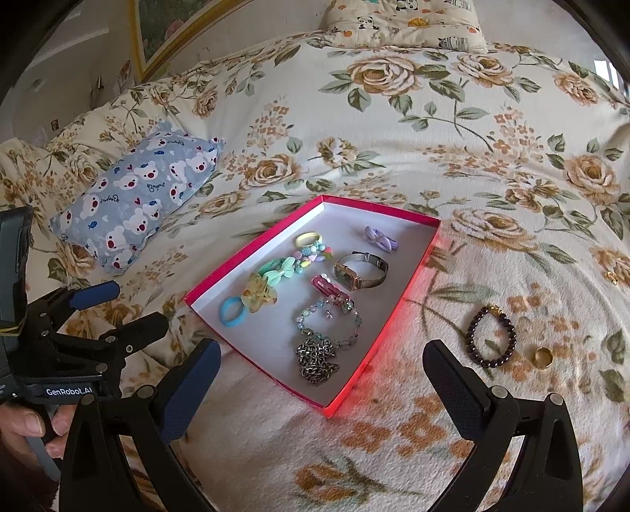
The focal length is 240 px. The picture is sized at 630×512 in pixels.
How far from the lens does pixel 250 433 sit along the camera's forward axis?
16.1 cm

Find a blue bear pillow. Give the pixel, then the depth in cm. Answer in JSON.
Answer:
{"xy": [138, 196], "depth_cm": 49.8}

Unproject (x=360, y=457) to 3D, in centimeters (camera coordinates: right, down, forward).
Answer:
(2.8, 13.2, 13.1)

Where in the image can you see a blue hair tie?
(232,312)

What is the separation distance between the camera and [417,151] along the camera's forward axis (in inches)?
19.15

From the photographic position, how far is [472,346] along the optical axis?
0.180m

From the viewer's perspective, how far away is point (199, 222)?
0.533 metres

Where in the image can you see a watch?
[360,271]

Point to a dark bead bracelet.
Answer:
(490, 336)

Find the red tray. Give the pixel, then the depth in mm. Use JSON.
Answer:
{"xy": [315, 289], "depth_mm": 282}

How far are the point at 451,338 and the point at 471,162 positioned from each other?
45.3 cm

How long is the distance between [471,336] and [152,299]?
455mm

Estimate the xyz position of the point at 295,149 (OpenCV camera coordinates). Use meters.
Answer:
(-0.064, -0.316, 0.580)

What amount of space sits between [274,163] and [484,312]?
0.597m

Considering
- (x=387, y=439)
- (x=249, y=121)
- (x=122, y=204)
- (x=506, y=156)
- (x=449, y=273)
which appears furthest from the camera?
(x=249, y=121)

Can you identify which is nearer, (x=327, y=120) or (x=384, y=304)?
(x=384, y=304)

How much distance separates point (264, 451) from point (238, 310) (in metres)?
0.165

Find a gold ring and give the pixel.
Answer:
(543, 357)

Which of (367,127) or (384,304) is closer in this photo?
(384,304)

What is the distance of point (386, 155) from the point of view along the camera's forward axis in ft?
1.712

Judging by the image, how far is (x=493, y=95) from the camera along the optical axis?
0.341 metres

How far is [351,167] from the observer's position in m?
0.545

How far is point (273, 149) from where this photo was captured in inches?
23.64
